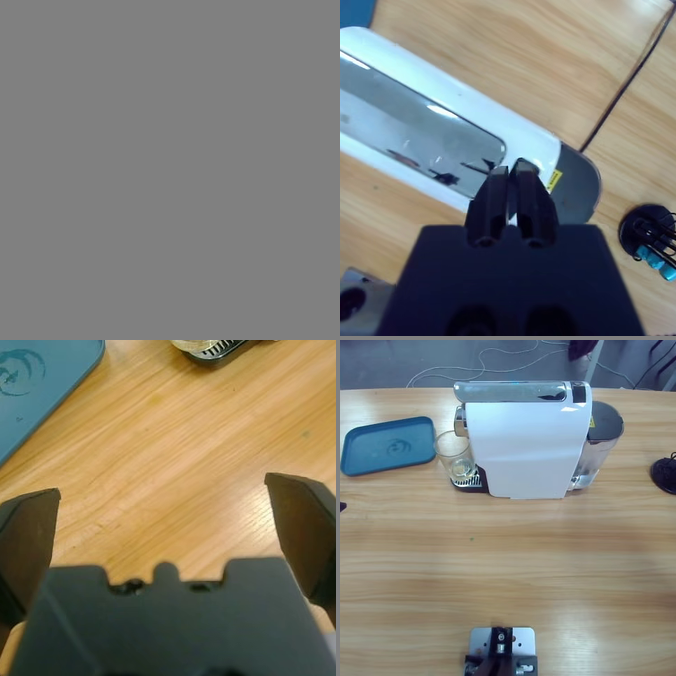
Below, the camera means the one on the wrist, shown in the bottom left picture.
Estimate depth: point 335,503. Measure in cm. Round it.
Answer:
8 centimetres
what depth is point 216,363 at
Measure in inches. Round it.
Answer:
11 inches
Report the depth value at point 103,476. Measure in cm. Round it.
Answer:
28 centimetres
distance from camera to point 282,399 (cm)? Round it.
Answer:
30 centimetres
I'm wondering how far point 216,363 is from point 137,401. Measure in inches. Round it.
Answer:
4 inches
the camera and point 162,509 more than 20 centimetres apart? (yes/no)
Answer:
yes
